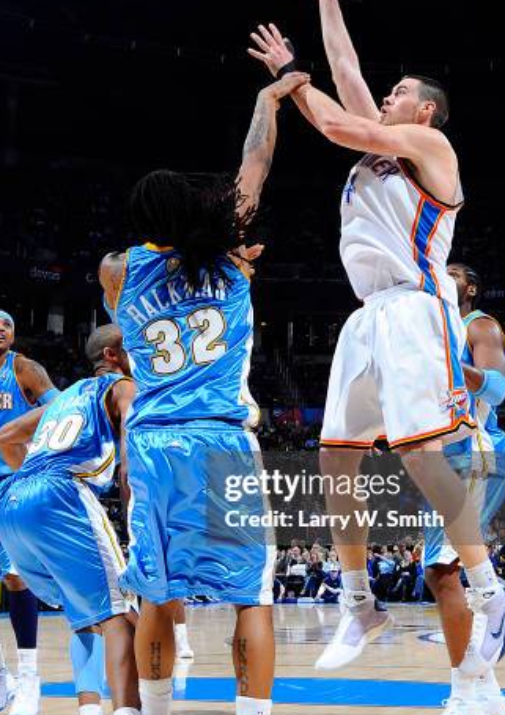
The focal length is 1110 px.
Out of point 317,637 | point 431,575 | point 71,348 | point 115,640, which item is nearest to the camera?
point 115,640

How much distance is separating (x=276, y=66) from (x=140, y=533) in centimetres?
203

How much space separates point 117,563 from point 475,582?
140 cm

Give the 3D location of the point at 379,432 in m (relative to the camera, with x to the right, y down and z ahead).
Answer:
(0.52, 0.31, 4.55)

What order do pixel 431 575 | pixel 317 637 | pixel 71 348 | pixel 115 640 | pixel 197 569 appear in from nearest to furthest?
pixel 197 569, pixel 115 640, pixel 431 575, pixel 317 637, pixel 71 348

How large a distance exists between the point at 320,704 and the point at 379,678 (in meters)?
1.40

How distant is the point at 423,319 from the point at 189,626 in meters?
9.24

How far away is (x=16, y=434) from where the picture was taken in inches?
200

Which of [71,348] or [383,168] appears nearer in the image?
[383,168]

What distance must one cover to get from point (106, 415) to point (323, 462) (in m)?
0.90

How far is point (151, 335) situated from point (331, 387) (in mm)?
1105

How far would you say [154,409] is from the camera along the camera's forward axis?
351 cm

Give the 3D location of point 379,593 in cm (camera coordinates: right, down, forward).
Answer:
(203, 376, 1776)

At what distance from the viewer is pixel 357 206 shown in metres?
4.47

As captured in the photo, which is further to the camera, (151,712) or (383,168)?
(383,168)

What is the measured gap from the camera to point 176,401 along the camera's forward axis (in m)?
3.50

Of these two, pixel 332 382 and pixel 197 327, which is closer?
pixel 197 327

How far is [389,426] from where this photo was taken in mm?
4142

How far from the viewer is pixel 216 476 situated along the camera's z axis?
11.2 ft

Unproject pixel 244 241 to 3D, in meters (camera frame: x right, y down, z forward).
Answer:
(-0.03, -0.39, 3.75)

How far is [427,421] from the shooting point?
4.08 m

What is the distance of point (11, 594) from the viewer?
6.19 m

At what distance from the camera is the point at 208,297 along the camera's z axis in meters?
3.60
